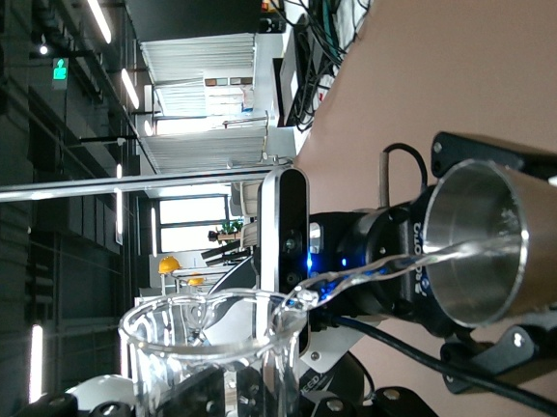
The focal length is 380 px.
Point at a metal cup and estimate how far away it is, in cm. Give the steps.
Location: (484, 200)
Edge pixels: (494, 163), (494, 321)
Size in pixels = 321 - 163 = 158 px
Real size: about 6.5 cm
Distance = focal length * real size / size in pixels = 380 * 6.5 / 158 = 15.6 cm
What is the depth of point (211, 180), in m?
1.314
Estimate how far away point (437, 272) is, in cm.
16.2
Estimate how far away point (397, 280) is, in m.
0.198
